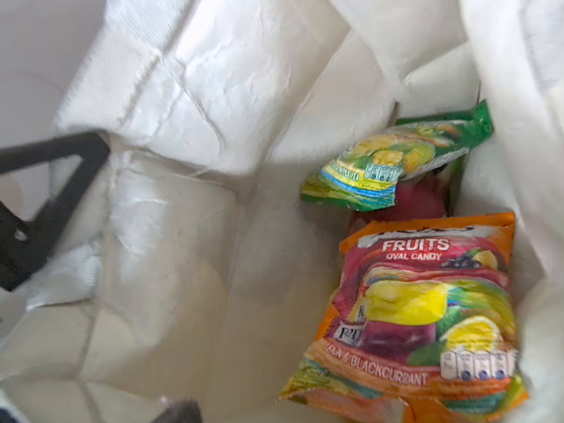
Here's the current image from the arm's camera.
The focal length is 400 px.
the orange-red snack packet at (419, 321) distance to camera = 20.2 centimetres.
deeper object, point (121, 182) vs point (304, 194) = Point (304, 194).
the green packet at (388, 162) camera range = 28.8 centimetres.
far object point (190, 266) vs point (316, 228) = Point (316, 228).
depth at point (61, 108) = 27.1 centimetres.
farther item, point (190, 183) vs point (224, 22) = Point (190, 183).
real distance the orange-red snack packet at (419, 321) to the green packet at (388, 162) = 12.4 centimetres.
